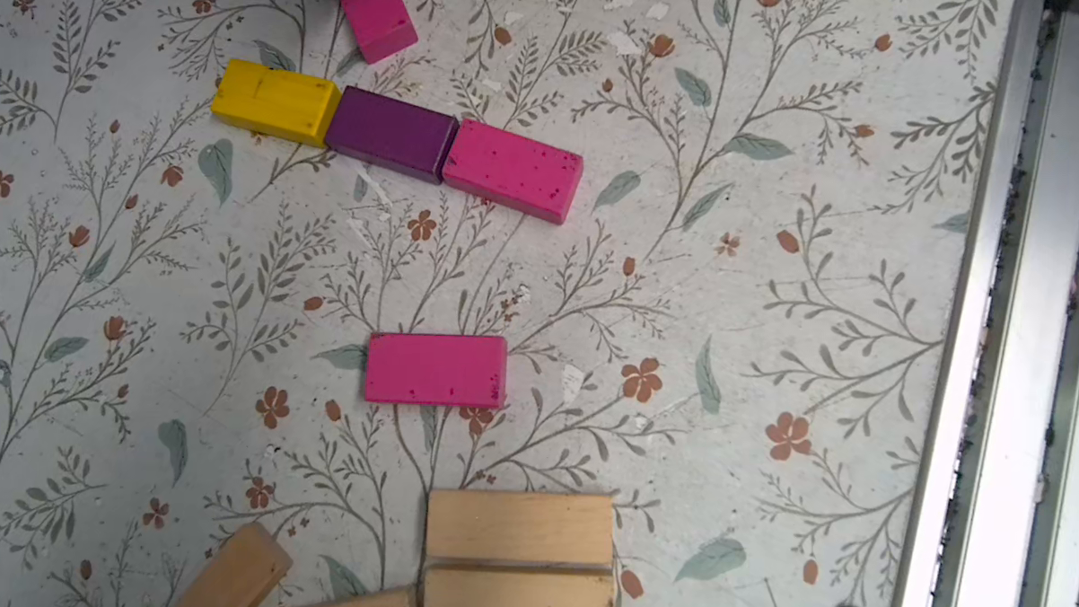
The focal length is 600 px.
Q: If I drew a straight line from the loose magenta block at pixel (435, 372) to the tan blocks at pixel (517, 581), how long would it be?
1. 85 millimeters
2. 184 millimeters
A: 1
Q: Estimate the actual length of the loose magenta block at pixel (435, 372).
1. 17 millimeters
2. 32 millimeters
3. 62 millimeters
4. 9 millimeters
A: 3
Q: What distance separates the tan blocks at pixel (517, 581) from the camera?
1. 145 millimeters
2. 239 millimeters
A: 2
